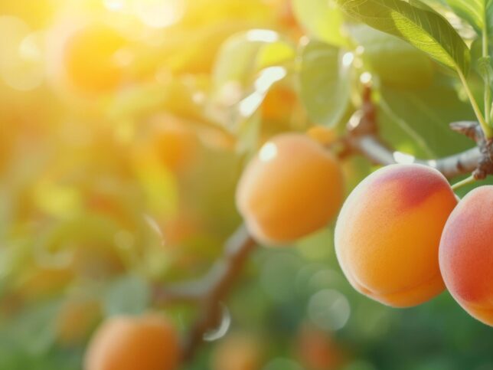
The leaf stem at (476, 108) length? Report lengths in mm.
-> 28 millimetres
